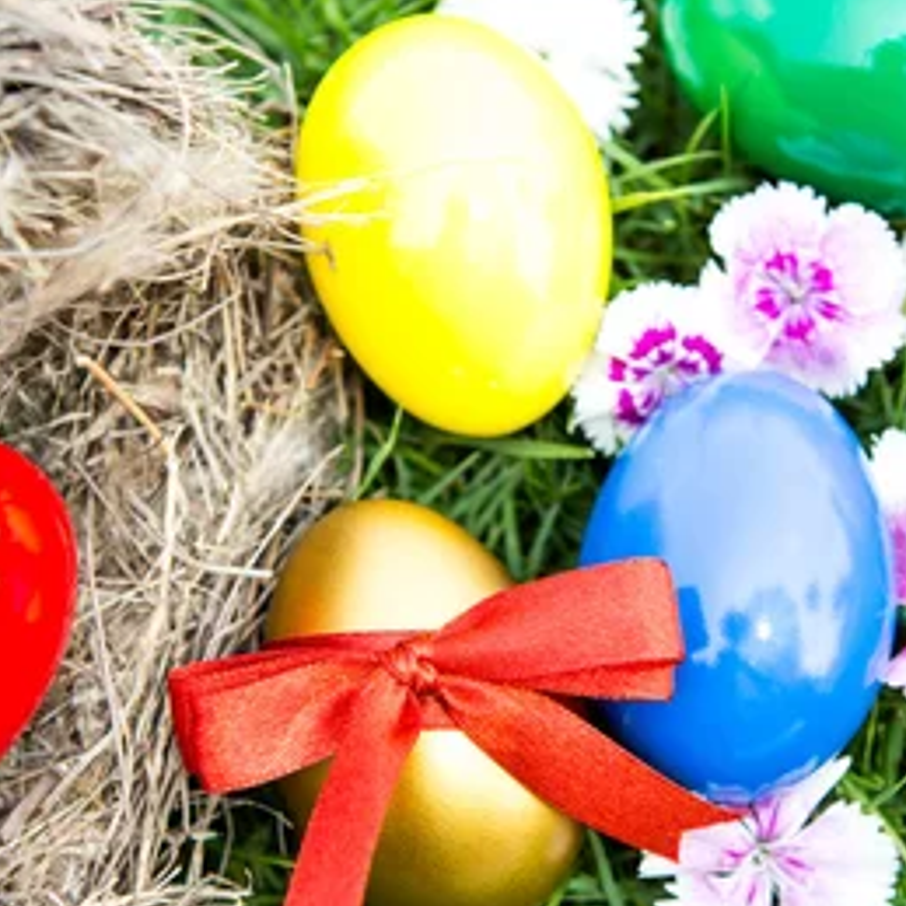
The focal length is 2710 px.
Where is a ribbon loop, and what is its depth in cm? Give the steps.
Pixel: (463, 694)
Edge pixels: (218, 792), (680, 631)
Size in pixels = √((680 − 218)² + (792 − 631)²) = 489 px
True size ≈ 6.2 cm
Depth = focal length × true size ÷ size in pixels = 2710 × 6.2 ÷ 489 = 34.4 cm
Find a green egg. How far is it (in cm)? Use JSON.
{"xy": [879, 47], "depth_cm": 36.0}
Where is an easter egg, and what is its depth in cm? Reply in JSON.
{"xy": [446, 778], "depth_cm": 34.8}
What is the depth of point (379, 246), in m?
0.354
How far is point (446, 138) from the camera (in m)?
0.351
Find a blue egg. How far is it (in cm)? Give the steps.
Pixel: (753, 582)
Edge pixels: (743, 376), (764, 792)
Size in pixels = √((764 − 743)² + (792 − 376)²) = 417 px
True size ≈ 5.3 cm
Depth = focal length × true size ÷ size in pixels = 2710 × 5.3 ÷ 417 = 34.4 cm
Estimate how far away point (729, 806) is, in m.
0.363
